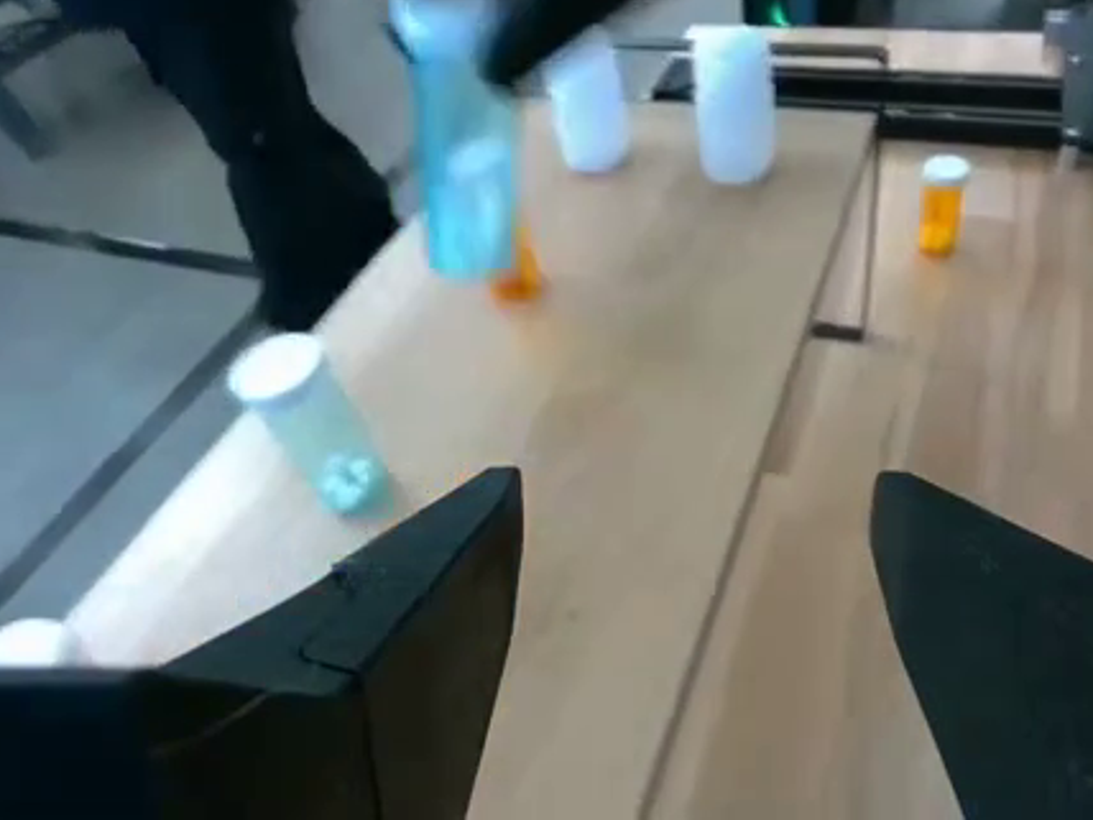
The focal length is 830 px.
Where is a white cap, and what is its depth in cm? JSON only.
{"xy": [279, 364], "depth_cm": 23.9}
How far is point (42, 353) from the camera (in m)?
2.01
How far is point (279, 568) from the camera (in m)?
0.26
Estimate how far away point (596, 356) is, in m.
0.31
